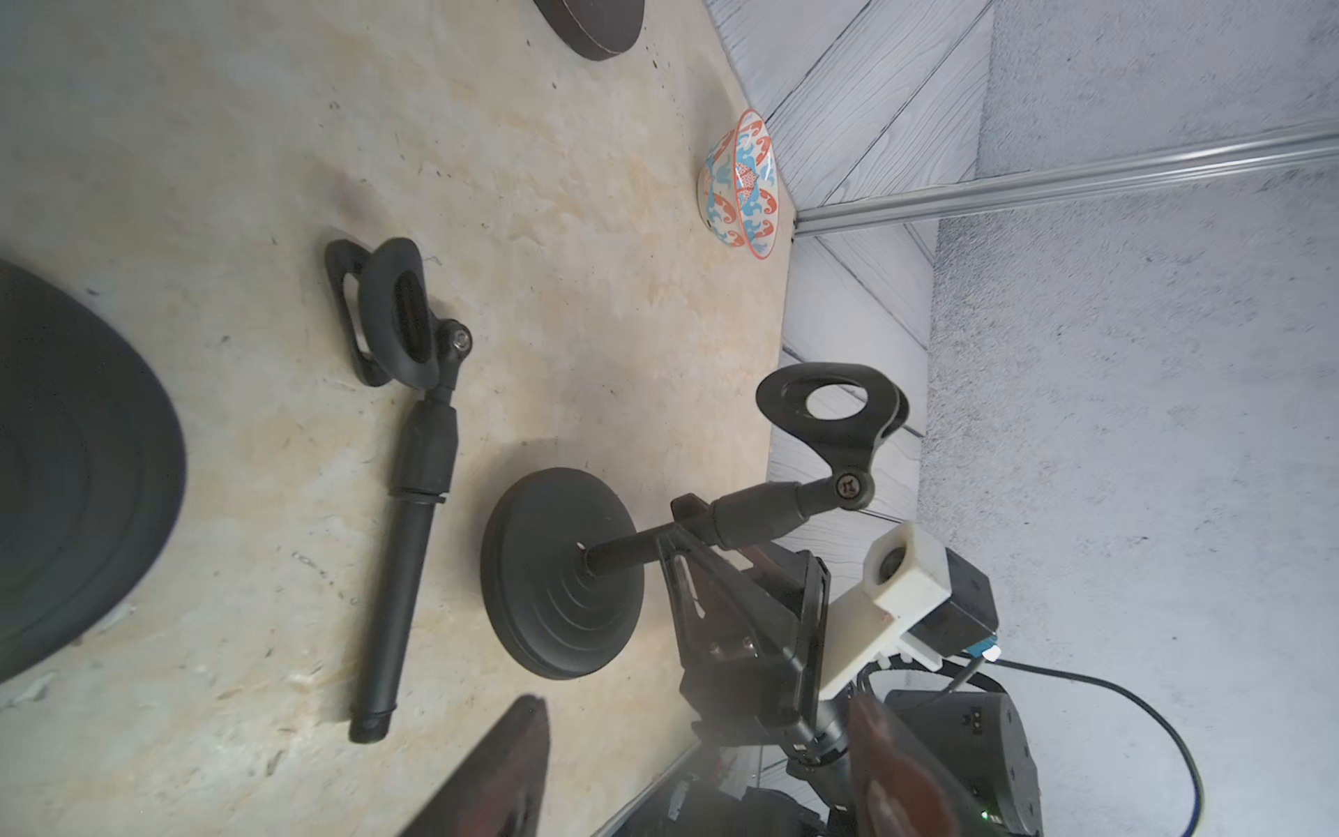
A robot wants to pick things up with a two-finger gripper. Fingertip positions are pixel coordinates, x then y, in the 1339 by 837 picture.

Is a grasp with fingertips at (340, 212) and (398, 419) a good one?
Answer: Yes

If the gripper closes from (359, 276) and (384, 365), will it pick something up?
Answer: No

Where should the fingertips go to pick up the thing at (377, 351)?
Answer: [[333, 204], [412, 423]]

